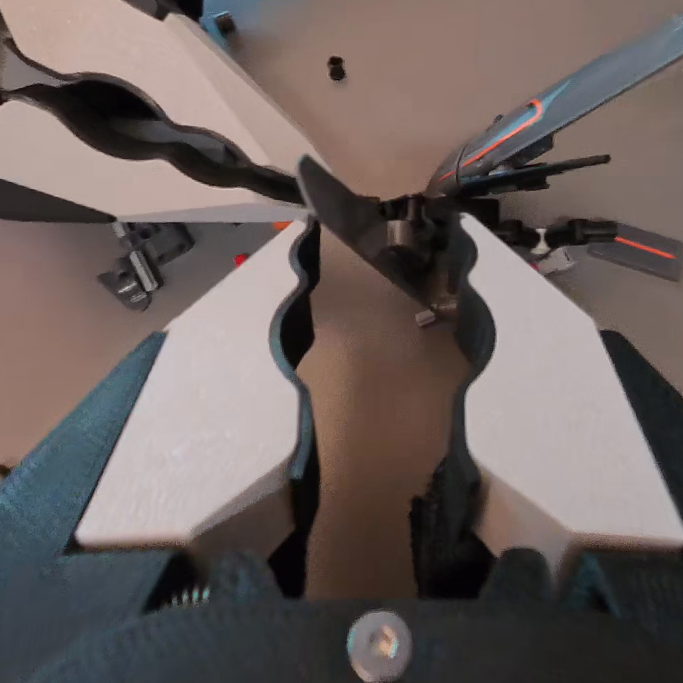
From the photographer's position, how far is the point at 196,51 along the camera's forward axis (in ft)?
0.438

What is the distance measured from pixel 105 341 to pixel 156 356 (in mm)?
131

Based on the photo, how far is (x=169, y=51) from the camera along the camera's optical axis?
0.133m

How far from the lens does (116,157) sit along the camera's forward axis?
14.8cm

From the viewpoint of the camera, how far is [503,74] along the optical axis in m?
0.223

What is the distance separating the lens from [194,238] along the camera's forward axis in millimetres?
218

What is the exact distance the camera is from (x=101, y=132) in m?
0.153

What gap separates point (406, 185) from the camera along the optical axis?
0.697ft

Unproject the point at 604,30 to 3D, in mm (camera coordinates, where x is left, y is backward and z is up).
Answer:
(-124, -223, 147)

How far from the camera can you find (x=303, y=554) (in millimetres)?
178

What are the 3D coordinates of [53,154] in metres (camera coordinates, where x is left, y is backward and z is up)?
(0.079, -0.150, 0.054)

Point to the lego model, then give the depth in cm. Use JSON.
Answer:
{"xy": [409, 232], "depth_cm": 15.1}

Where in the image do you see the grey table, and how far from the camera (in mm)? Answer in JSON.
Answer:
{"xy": [472, 25], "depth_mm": 234}
